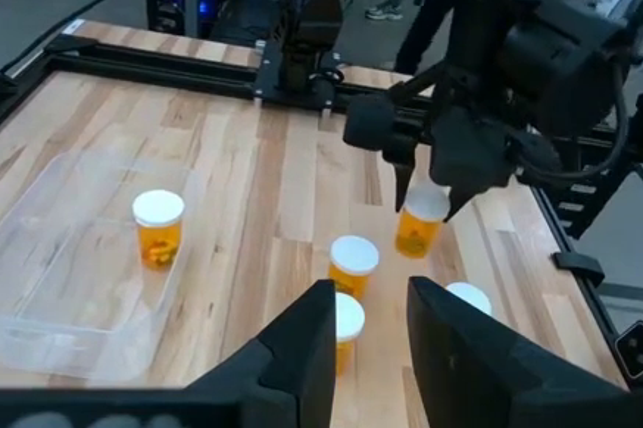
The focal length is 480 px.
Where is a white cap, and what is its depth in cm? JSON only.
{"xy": [158, 203], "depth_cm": 44.0}
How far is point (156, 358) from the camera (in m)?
0.401
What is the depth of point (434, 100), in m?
0.386
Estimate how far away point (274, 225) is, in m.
0.548
